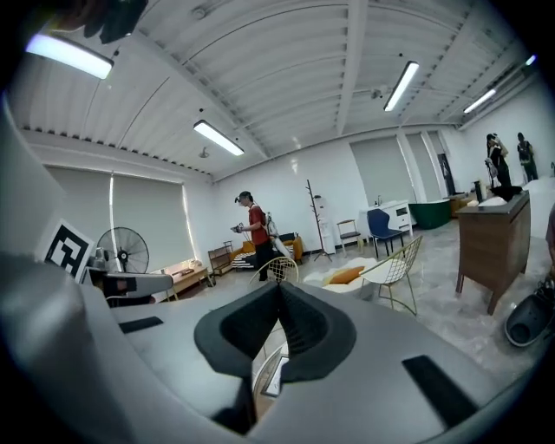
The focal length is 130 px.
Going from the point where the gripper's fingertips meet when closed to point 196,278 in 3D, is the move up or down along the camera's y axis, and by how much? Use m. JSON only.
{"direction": "down", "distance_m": 1.123}

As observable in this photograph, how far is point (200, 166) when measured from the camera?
10.503ft

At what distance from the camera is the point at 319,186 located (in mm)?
3141

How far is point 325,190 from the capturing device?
10.163 ft

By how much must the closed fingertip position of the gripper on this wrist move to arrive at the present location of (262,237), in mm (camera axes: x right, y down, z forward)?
(-195, 230, 1694)

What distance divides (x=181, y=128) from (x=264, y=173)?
89.94 inches

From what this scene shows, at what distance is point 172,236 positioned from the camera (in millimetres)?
2560

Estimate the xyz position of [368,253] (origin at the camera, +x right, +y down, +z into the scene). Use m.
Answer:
(1.768, 0.709, 2.176)

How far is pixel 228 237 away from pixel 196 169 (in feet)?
7.272

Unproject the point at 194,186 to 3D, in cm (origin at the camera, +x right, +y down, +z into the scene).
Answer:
(-234.5, -85.4, 335.5)

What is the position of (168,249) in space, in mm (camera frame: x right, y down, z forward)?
(-2405, 726, 2399)

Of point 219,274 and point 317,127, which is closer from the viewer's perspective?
point 317,127

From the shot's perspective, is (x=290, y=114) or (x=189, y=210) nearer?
(x=290, y=114)

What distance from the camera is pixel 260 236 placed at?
1.798m

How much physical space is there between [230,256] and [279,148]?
311.0cm

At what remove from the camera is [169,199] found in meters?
2.679

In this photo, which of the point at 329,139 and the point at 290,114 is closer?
the point at 290,114

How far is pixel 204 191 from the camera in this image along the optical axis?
366.5 centimetres

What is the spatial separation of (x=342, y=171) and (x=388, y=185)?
1.257 m

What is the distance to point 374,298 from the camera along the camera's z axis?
104.5 cm

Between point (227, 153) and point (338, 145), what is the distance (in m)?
2.814

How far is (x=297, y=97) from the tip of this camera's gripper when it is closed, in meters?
2.605

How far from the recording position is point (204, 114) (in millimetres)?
1611

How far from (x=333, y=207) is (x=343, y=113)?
2077mm

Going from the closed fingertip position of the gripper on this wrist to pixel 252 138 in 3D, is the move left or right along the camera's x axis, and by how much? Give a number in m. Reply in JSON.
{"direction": "left", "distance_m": 0.500}
